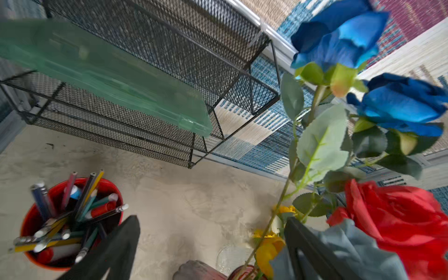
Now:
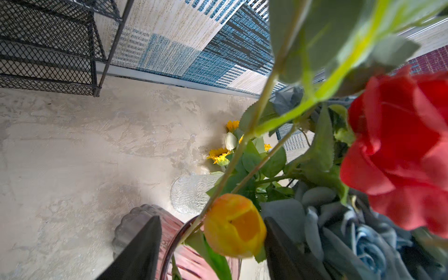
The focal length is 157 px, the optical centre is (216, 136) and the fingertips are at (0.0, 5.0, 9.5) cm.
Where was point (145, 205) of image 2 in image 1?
[198, 261]
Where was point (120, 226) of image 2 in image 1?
[178, 273]
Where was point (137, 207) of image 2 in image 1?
[191, 261]
